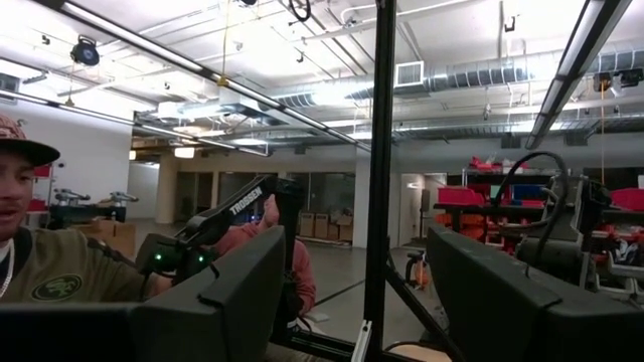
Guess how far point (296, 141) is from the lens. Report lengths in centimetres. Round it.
564 centimetres
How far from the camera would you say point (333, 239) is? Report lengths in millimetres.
5578 millimetres
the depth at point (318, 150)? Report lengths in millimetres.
5639 millimetres
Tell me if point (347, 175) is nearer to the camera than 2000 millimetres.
nope
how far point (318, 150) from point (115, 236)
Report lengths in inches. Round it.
131 inches
